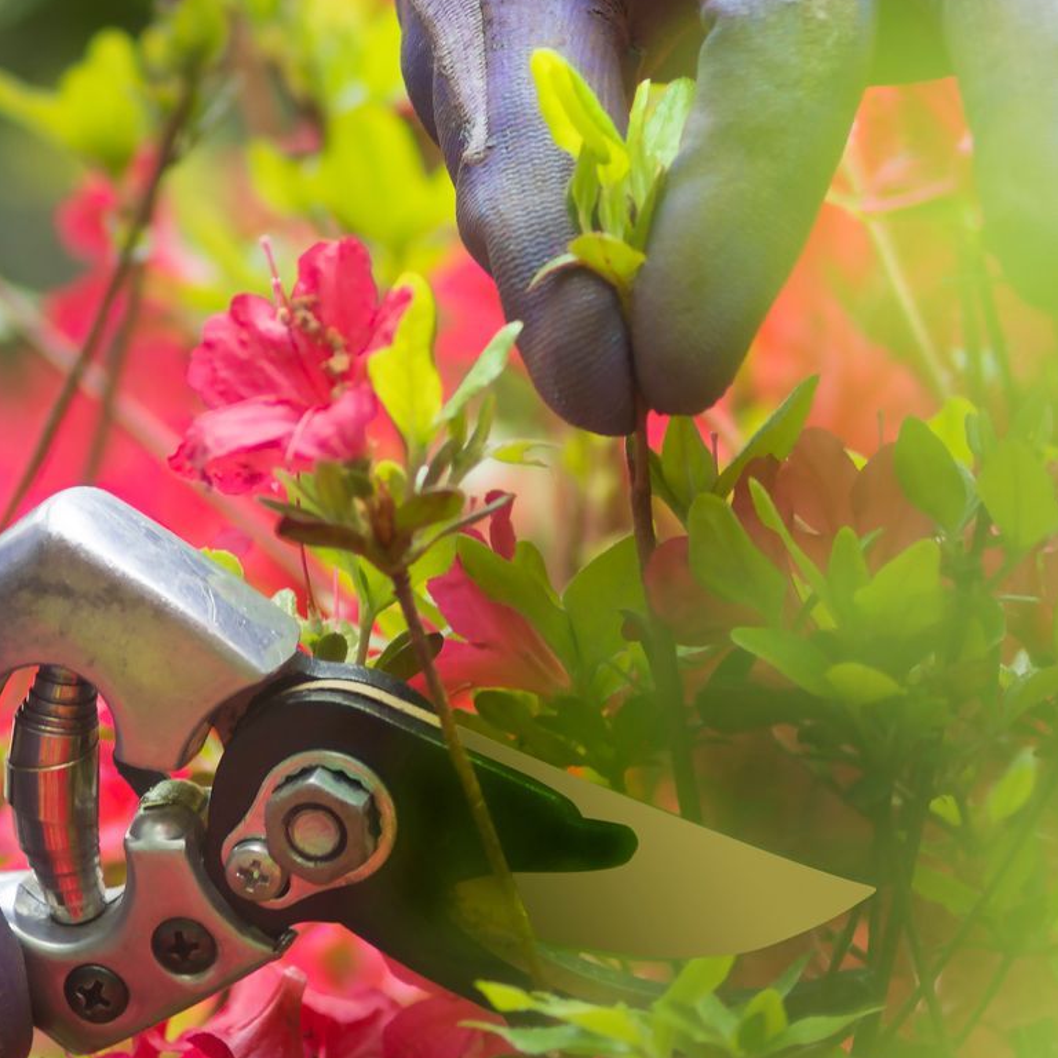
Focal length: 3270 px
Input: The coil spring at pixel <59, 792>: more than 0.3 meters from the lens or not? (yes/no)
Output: Yes
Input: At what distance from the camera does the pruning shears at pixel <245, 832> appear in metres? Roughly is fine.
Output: 0.36
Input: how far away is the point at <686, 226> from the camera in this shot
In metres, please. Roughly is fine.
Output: 0.33
